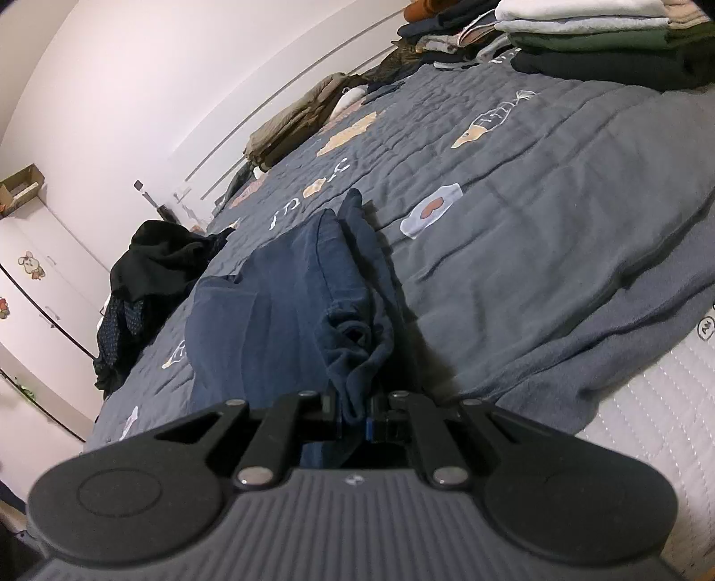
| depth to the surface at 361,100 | 129.0 centimeters. |
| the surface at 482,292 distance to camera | 19.3 centimeters. |
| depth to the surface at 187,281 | 76.8 centimeters. |
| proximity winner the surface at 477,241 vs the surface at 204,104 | The surface at 477,241. |
